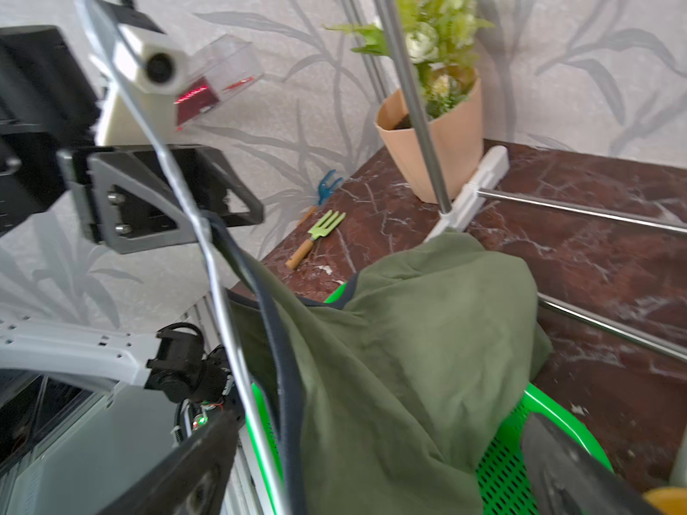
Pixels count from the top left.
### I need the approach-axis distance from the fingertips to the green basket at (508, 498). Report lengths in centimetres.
10.8

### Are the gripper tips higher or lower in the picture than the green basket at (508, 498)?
higher

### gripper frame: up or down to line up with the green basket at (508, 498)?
down

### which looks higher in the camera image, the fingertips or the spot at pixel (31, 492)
the fingertips

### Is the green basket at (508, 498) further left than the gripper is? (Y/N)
N

